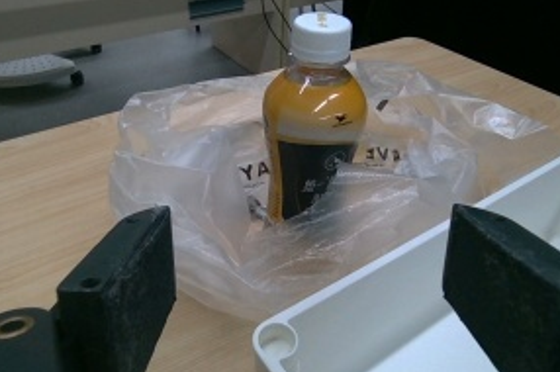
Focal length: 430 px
### Ignore everything else; how wide is the white cap?
The white cap measures 28 mm across.

### distance camera the bottle
The camera depth at the bottle is 218 mm.

